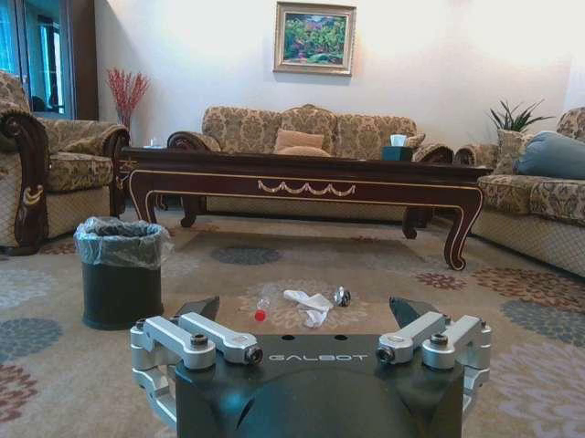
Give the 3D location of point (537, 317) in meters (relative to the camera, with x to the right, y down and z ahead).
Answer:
(0.869, 0.333, 1.235)

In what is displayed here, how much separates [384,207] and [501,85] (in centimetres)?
209.3

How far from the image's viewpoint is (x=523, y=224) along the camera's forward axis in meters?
1.998

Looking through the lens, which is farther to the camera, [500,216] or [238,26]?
[238,26]

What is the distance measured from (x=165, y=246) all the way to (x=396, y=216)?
2.216 metres

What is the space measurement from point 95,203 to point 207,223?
75.5cm

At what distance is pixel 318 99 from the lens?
12.126 ft

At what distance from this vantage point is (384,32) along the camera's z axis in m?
3.578

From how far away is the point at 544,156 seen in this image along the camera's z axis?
209.4 centimetres

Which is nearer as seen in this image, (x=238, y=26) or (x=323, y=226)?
(x=323, y=226)

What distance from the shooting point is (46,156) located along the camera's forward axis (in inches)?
66.12

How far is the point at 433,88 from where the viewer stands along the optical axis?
11.999 feet

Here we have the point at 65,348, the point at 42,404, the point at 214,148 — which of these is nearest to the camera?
the point at 42,404

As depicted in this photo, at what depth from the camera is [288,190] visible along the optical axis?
1699 mm

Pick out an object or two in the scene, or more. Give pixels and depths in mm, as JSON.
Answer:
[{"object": "red cap", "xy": [260, 311], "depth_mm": 1073}]

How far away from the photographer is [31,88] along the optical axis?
3.381m

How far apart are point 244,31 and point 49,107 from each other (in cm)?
207.4

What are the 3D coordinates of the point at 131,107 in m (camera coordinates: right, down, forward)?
(-1.579, -1.160, 3.598)
